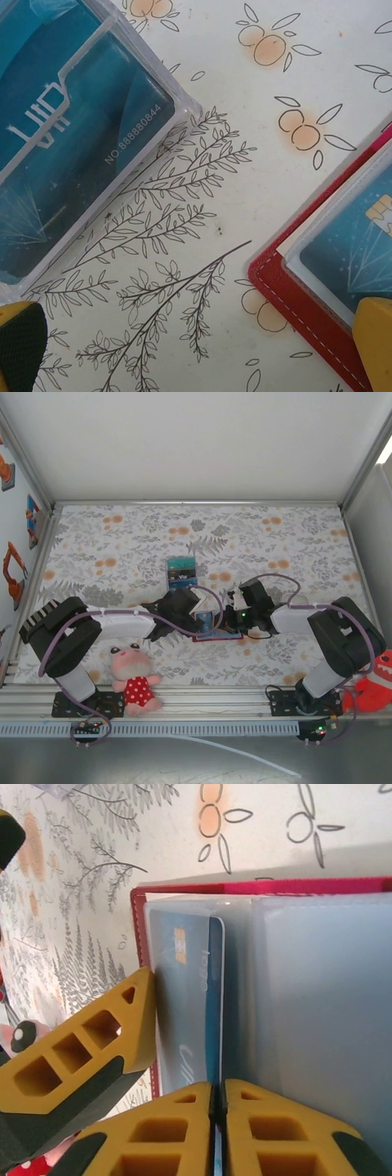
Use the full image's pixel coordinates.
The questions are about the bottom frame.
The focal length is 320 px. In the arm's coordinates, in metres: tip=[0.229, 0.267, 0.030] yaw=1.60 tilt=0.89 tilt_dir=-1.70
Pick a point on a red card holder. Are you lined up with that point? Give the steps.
Red card holder: at (297, 885)
Where the gripper would land if lowered vertically: (239, 1085)
Gap right in the picture: about 0.012 m
Gap up in the picture: about 0.060 m
Picture right, in the arm's axes = (cos(yaw), sin(yaw)) = (cos(1.60), sin(1.60)) = (-0.029, 1.000)
Picture up, in the arm's axes = (-sin(yaw), cos(yaw)) = (-1.000, -0.029)
Move = gap right * picture right + gap up * picture up = 0.012 * (-0.029, 1.000) + 0.060 * (-1.000, -0.029) = (-0.060, 0.010) m
Target = tip + move = (0.229, 0.267) + (-0.060, 0.010) = (0.169, 0.277) m
Distance to move = sqrt((-0.060)^2 + 0.010^2) = 0.061 m
Lined up (within 0.02 m)? 0.061 >= 0.02, so no
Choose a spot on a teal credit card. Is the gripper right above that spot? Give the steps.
Teal credit card: at (191, 1005)
Where the gripper would land if lowered vertically: (239, 1085)
Gap right in the picture: about -0.019 m
Gap up in the picture: about 0.022 m
Picture right, in the arm's axes = (cos(yaw), sin(yaw)) = (cos(1.60), sin(1.60)) = (-0.029, 1.000)
Picture up, in the arm's axes = (-sin(yaw), cos(yaw)) = (-1.000, -0.029)
Move = gap right * picture right + gap up * picture up = -0.019 * (-0.029, 1.000) + 0.022 * (-1.000, -0.029) = (-0.021, -0.020) m
Target = tip + move = (0.229, 0.267) + (-0.021, -0.020) = (0.208, 0.247) m
Distance to move = sqrt((-0.021)^2 + (-0.020)^2) = 0.029 m
Lined up (within 0.02 m)? 0.029 >= 0.02, so no
